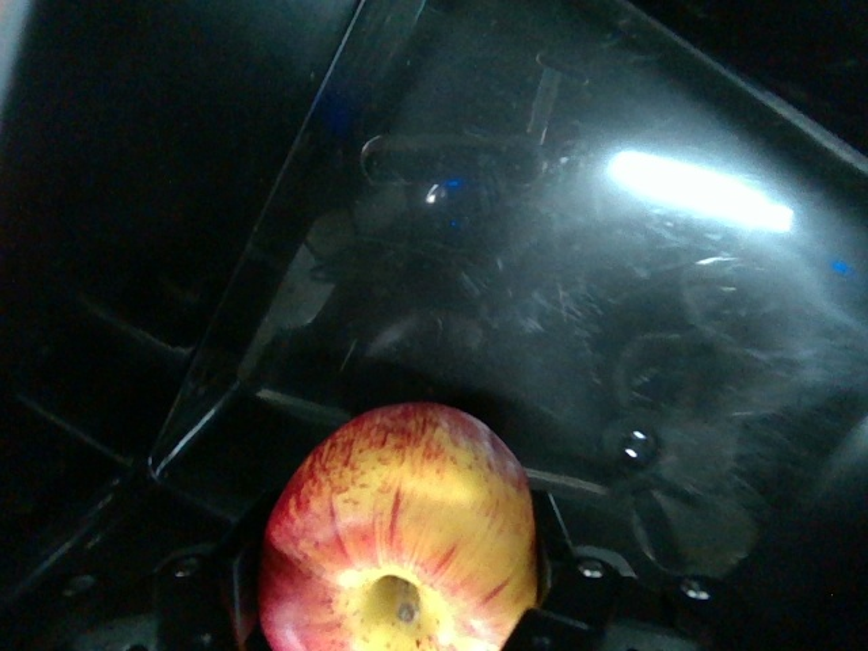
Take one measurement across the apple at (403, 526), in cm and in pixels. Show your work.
Physical span ≈ 6.6 cm
Edge pixels: (266, 526), (535, 526)
Span in the image = 535 - 266 = 269 px
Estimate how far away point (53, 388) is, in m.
0.113
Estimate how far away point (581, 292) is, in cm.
16.9
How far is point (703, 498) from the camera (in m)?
0.188
